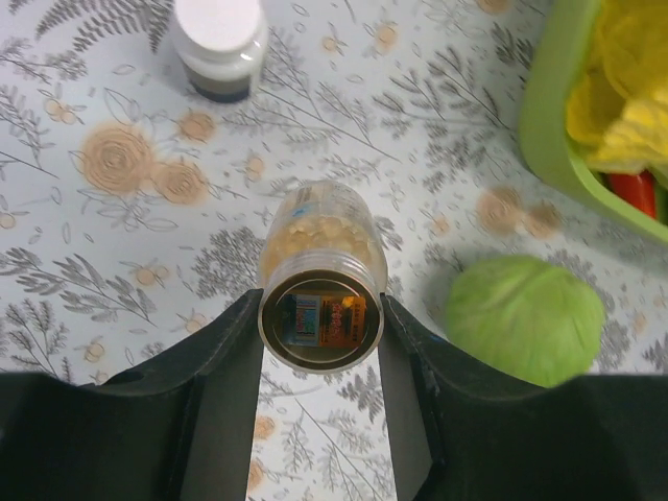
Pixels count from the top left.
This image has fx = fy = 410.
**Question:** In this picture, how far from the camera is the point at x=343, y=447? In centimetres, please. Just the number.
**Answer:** 32.0

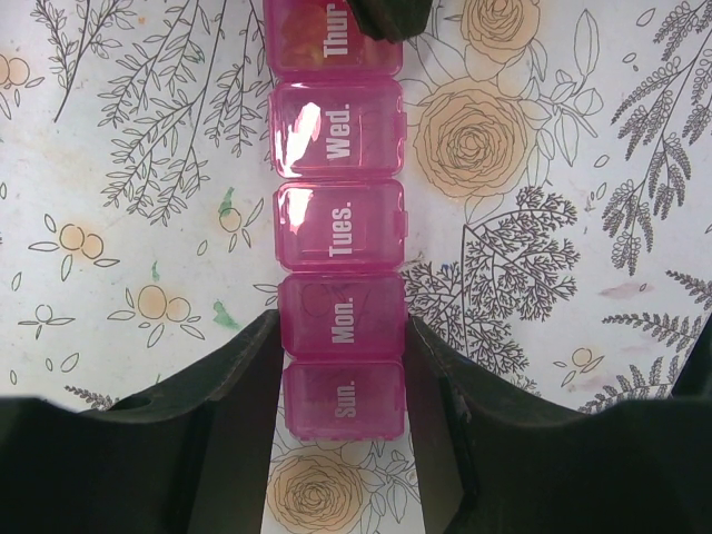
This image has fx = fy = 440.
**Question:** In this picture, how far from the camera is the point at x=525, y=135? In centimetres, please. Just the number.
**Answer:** 15.0

